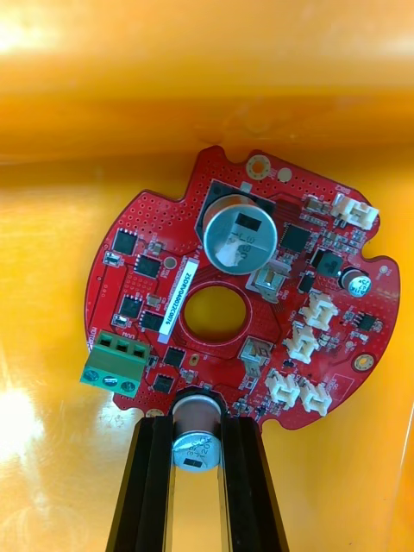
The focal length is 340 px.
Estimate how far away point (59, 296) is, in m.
0.104
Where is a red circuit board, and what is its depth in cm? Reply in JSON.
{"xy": [151, 219], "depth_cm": 10.0}
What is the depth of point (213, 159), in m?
0.098
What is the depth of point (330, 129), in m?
0.101
